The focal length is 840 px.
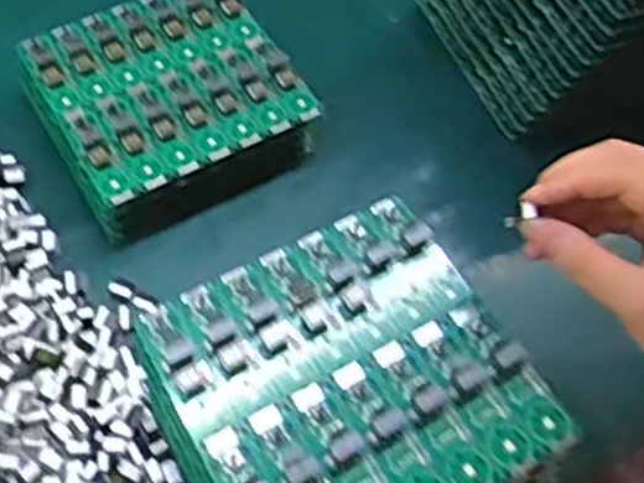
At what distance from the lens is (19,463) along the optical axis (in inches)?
16.36

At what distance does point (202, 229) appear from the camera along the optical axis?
1.687 feet

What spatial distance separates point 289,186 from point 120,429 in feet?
0.623

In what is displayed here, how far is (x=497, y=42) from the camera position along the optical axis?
0.571m

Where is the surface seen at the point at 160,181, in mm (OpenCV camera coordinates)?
(-94, -35, 482)

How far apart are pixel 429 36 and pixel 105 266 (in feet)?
0.972

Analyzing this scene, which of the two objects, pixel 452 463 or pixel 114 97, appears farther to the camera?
pixel 114 97

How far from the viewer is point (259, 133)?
509 mm

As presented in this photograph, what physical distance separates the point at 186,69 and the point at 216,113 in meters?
0.041

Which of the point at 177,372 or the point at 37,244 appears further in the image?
the point at 37,244

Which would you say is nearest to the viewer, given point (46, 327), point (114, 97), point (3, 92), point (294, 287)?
point (294, 287)

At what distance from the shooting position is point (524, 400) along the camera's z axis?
39.6 centimetres

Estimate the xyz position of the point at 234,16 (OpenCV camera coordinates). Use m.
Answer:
(-0.058, -0.149, 0.543)

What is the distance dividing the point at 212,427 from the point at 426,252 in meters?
0.138

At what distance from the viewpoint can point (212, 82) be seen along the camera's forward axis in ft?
1.688

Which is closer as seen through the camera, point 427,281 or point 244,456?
point 244,456

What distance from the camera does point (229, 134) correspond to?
50.2 cm

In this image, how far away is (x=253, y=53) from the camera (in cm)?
53.2

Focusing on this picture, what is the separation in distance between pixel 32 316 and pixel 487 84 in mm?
339

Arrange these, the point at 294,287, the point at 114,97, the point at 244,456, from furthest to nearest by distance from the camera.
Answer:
the point at 114,97, the point at 294,287, the point at 244,456

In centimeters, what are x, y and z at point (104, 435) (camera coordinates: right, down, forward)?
(-11.3, 10.0, 43.6)

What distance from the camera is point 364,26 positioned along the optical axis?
2.043ft

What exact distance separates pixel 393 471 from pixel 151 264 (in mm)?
197
